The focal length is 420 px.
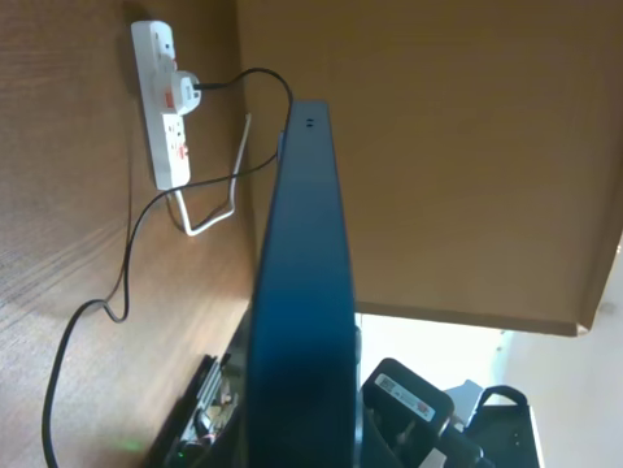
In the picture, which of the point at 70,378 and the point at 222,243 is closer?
the point at 70,378

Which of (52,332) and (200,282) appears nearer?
(52,332)

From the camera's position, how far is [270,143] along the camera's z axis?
3.052 ft

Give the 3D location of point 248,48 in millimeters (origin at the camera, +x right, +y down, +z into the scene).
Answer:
(-129, -377, 858)

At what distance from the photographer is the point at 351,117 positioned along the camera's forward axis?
0.863 m

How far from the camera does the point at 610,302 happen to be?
2611 millimetres

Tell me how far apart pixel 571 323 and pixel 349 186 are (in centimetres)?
58.9

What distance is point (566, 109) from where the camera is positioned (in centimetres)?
77.6

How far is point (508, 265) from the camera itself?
92.2 centimetres

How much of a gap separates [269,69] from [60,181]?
570mm

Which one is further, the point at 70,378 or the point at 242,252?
the point at 242,252

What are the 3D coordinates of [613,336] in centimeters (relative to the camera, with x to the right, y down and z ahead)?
(194.8, 65.8, 268.8)

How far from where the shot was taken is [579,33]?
72.8 centimetres

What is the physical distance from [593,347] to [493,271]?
7.935 feet

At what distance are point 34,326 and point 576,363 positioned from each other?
129.08 inches

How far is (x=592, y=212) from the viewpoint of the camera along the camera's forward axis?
841 millimetres

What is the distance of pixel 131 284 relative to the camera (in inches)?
20.30

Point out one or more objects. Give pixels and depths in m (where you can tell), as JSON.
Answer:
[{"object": "cardboard wall", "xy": [454, 144], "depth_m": 0.840}, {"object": "phone", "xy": [308, 299]}]
